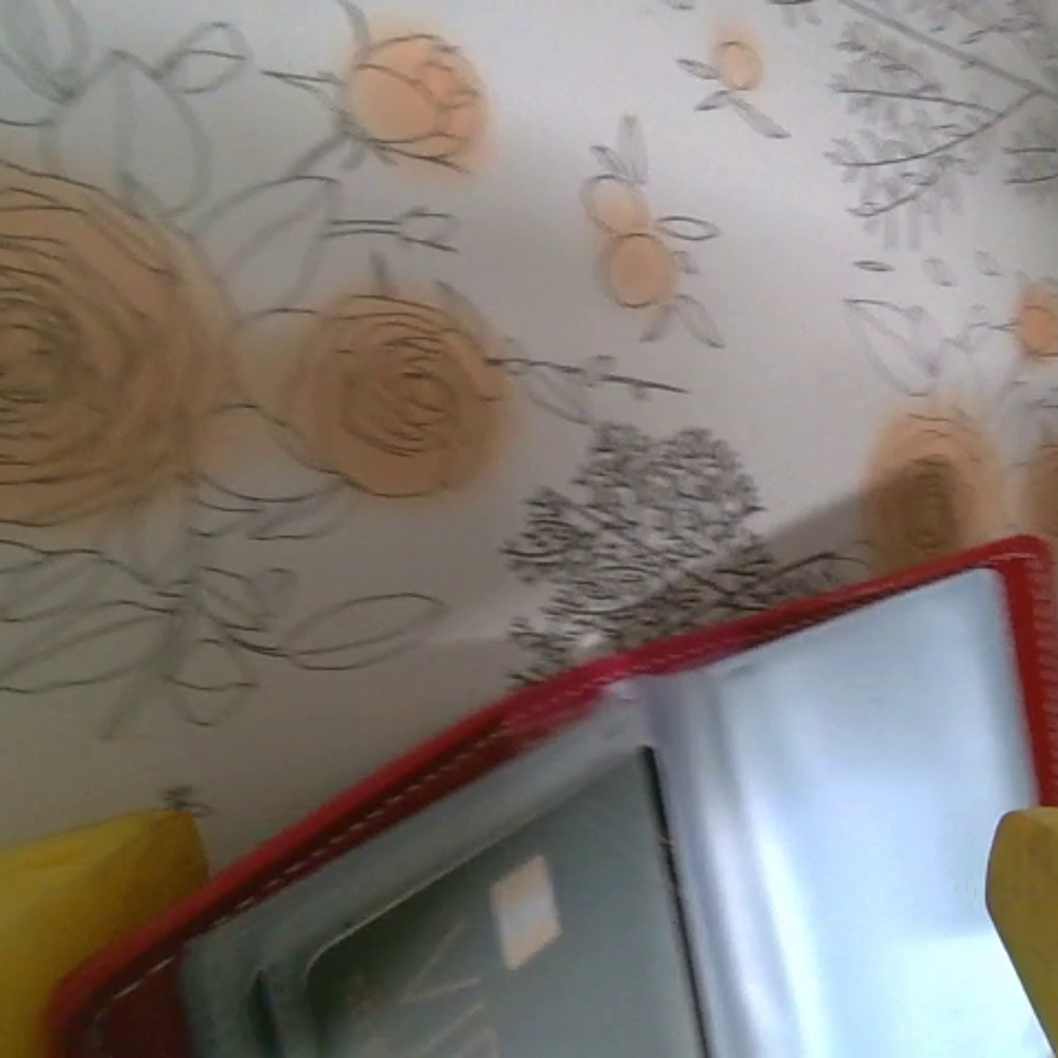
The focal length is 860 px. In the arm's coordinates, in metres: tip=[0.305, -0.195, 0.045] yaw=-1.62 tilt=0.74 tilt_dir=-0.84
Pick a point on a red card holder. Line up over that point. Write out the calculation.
Red card holder: at (117, 1008)
Spot straight below the gripper: (541, 802)
Gap right in the picture: about -0.049 m
Gap up in the picture: about -0.006 m
Picture right, in the arm's axes = (cos(yaw), sin(yaw)) = (cos(-1.62), sin(-1.62)) = (-0.049, -0.999)
Picture up, in the arm's axes = (-sin(yaw), cos(yaw)) = (0.999, -0.049)
Move = gap right * picture right + gap up * picture up = -0.049 * (-0.049, -0.999) + (-0.006) * (0.999, -0.049) = (-0.004, 0.049) m
Goal = tip + move = (0.305, -0.195) + (-0.004, 0.049) = (0.301, -0.146) m
Distance to move = sqrt((-0.004)^2 + 0.049^2) = 0.049 m
Lined up before moving (within 0.02 m)? 0.049 >= 0.02, so no
